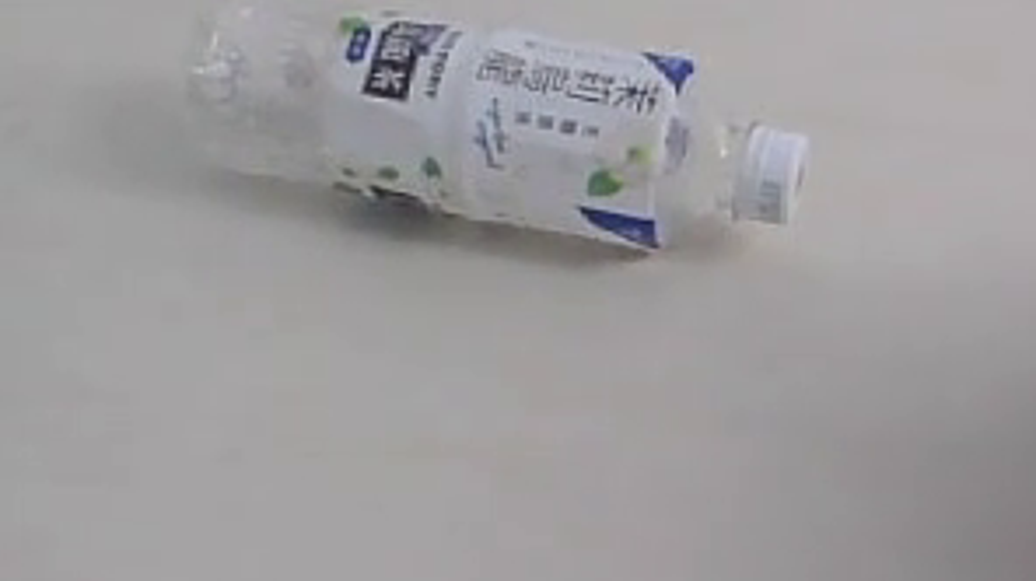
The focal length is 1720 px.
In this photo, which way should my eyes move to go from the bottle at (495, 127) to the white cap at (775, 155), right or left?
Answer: right
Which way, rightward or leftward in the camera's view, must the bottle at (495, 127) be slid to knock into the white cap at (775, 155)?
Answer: rightward
